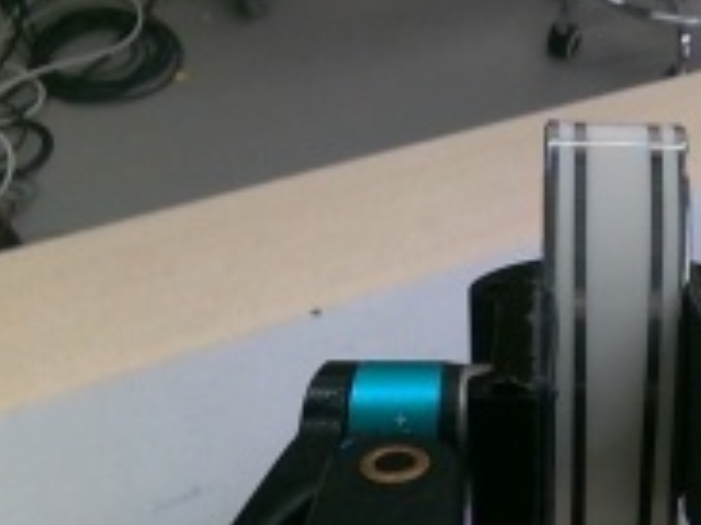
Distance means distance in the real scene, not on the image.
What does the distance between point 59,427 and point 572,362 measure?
0.700 feet

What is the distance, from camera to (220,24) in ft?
4.892

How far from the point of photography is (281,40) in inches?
57.44

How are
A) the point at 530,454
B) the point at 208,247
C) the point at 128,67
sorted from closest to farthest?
the point at 530,454 → the point at 208,247 → the point at 128,67

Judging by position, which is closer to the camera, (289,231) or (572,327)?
(572,327)

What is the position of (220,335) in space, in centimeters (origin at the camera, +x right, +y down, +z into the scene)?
(-4.3, 2.6, 30.4)

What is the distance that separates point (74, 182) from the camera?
4.155ft

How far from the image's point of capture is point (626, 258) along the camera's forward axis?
3.23 inches

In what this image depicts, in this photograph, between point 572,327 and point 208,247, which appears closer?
point 572,327

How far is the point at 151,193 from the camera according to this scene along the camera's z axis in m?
1.247

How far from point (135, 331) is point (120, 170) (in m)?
1.008

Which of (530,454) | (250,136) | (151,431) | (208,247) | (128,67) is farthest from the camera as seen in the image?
(128,67)

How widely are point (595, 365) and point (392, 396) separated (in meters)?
0.021

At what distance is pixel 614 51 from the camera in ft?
4.664

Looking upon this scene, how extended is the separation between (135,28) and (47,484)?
4.242 feet

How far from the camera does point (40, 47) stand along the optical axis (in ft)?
4.735

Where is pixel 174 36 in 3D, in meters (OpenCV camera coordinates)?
(-0.274, -0.366, 1.456)

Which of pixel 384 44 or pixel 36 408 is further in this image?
pixel 384 44

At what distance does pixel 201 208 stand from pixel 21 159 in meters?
1.027

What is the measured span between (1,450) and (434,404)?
21.2cm

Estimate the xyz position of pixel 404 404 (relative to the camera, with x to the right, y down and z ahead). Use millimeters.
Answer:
(6, 14, 84)

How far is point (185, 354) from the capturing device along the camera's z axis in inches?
10.97

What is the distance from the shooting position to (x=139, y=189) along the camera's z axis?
1.251 meters
